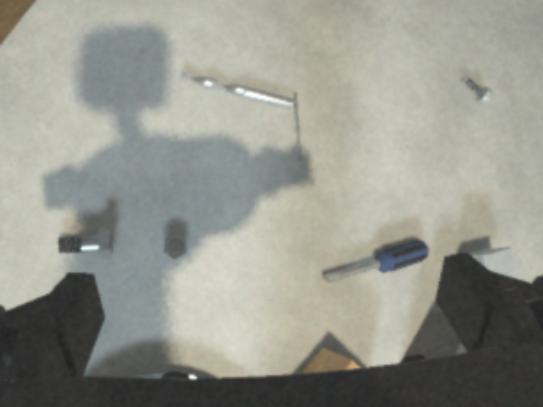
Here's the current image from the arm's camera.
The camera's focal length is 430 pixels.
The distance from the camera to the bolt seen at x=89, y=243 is 27 centimeters.
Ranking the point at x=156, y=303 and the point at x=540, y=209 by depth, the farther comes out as the point at x=540, y=209.
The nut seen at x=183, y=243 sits 29 centimeters from the camera.
